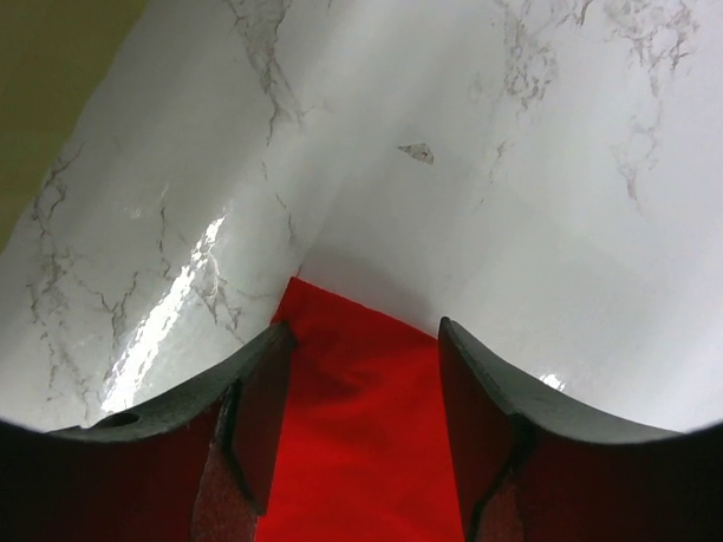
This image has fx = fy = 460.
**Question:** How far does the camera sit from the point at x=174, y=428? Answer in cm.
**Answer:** That's 6.8 centimeters.

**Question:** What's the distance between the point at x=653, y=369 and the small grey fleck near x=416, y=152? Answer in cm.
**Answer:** Around 12.3 centimeters, point to point.

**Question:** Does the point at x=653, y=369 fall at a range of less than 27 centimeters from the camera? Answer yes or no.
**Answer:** yes

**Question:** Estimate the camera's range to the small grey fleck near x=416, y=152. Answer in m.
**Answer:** Looks like 0.148 meters.

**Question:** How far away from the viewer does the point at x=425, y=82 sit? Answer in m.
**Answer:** 0.144 meters from the camera.

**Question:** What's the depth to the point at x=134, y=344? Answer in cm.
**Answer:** Estimated at 15.0 centimeters.

